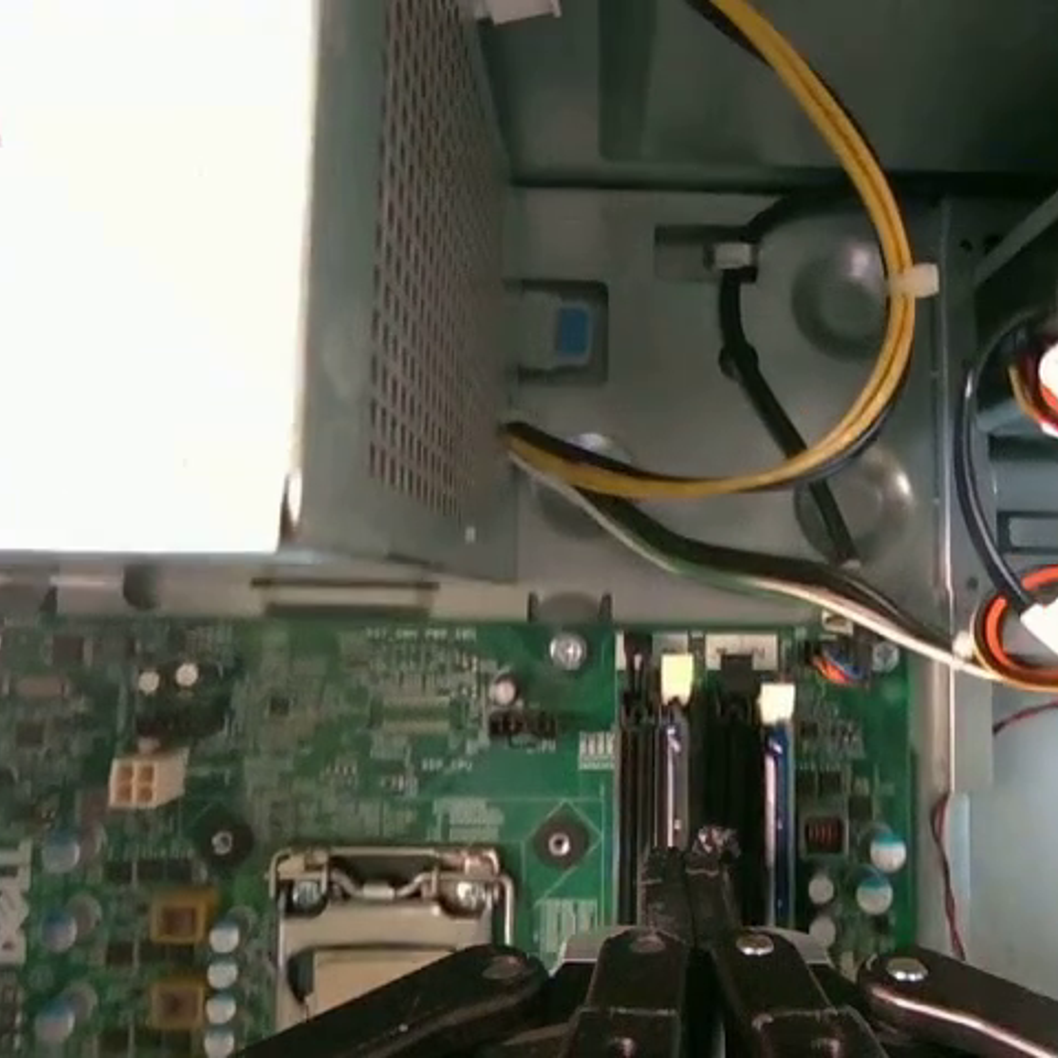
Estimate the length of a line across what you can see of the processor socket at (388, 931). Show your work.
Physical size ≈ 5.1 cm
Edge pixels: (278, 937), (512, 925)
Size in the image = √((512 − 278)² + (937 − 925)²) = 234 px
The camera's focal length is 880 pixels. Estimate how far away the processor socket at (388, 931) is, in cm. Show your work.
Depth = focal length × physical size ÷ size in the image = 880 × 5.1 ÷ 234 = 19.2 cm
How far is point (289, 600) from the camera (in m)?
0.204
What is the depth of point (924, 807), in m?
0.210
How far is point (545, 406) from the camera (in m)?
0.215
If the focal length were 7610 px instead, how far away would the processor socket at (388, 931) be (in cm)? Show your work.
Depth = focal length × physical size ÷ size in the image = 7610 × 5.1 ÷ 234 = 165.9 cm
